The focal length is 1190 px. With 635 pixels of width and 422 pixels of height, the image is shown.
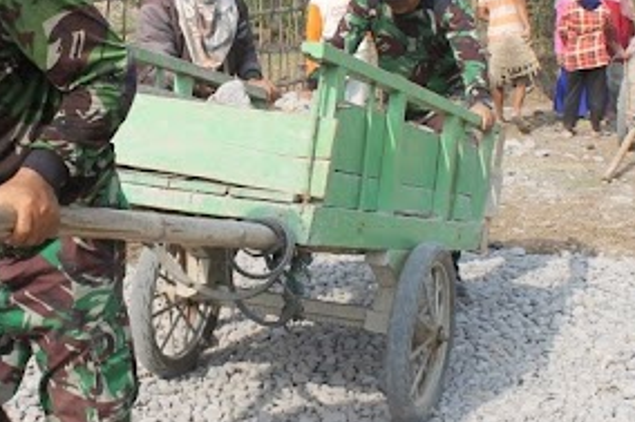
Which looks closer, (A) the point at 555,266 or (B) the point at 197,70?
(B) the point at 197,70

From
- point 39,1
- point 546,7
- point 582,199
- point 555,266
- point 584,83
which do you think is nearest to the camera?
point 39,1

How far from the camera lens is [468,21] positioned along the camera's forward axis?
5243 mm

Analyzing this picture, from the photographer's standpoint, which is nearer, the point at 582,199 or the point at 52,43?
the point at 52,43

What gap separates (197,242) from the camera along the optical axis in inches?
122

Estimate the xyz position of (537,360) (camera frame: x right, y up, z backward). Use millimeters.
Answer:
(961, -654, -5399)

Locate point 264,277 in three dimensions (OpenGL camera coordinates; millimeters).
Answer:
(-169, -212, -3795)

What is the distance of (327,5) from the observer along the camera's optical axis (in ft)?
26.7

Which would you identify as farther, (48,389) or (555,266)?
(555,266)

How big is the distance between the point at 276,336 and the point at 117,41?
290 cm

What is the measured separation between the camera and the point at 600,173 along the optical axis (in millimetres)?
10091

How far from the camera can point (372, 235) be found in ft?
13.8

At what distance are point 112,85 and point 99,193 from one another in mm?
323

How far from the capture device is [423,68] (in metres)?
5.54

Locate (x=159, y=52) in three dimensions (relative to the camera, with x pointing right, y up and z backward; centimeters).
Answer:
(-66, 66, -490)

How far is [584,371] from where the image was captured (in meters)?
5.30

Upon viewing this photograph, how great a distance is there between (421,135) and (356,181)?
23.2 inches

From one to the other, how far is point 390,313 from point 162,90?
129 cm

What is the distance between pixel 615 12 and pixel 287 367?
784cm

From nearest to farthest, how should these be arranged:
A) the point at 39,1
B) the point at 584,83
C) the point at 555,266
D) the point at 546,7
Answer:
1. the point at 39,1
2. the point at 555,266
3. the point at 584,83
4. the point at 546,7

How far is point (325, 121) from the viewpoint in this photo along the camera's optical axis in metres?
3.78

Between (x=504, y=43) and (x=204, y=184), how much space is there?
8.05 m

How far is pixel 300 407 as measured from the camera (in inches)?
182
